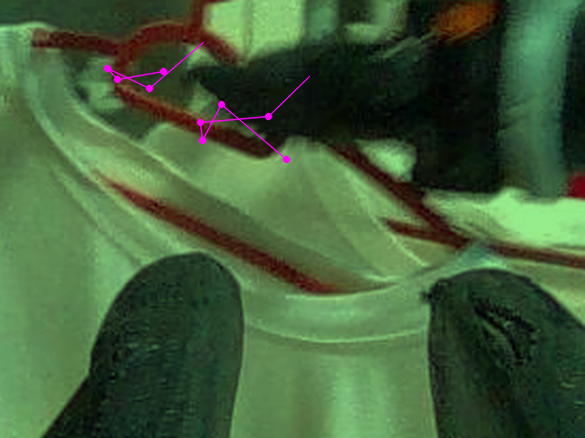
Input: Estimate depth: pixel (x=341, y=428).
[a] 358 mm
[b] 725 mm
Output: [a] 358 mm
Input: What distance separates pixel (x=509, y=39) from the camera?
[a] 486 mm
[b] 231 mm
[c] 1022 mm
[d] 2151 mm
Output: [b] 231 mm
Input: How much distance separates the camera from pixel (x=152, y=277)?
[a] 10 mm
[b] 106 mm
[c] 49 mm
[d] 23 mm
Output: [b] 106 mm
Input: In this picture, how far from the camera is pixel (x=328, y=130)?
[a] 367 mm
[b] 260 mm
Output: [b] 260 mm
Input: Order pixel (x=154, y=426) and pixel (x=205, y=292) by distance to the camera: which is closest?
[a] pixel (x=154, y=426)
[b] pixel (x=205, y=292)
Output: [a] pixel (x=154, y=426)
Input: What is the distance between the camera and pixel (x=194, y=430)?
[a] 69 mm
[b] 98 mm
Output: [a] 69 mm
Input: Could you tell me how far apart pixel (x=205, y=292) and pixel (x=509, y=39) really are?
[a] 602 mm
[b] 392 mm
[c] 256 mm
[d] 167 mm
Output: [d] 167 mm
